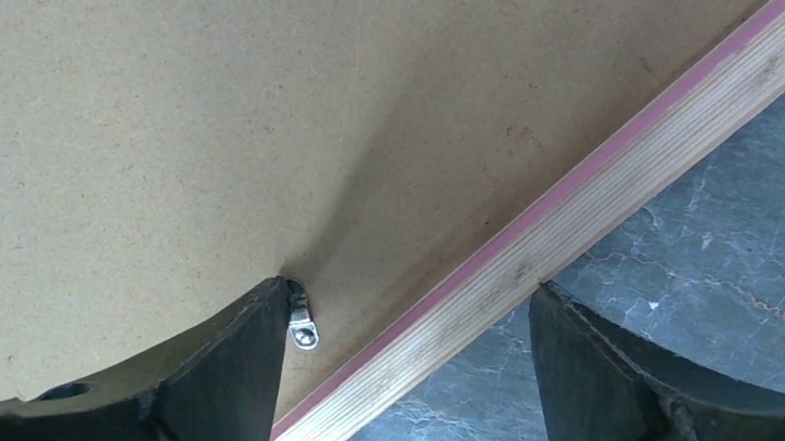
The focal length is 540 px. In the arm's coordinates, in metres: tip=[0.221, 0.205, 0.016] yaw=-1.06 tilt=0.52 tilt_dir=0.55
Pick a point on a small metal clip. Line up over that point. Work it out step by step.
Small metal clip: at (301, 320)
Going straight down, the gripper lands at: (409, 279)
Error right in the picture ~ -0.031 m
Error up in the picture ~ -0.012 m
Picture right, in the arm's axes = (cos(yaw), sin(yaw)) = (cos(-1.06), sin(-1.06)) = (0.489, -0.872)
Picture up, in the arm's axes = (-sin(yaw), cos(yaw)) = (0.872, 0.489)
Move = error right * picture right + error up * picture up = -0.031 * (0.489, -0.872) + (-0.012) * (0.872, 0.489) = (-0.026, 0.021) m
Goal = tip + move = (0.221, 0.205) + (-0.026, 0.021) = (0.195, 0.226) m
Distance to move = sqrt((-0.026)**2 + 0.021**2) = 0.033 m
Already lined up (within 0.02 m)? 0.033 >= 0.02, so no
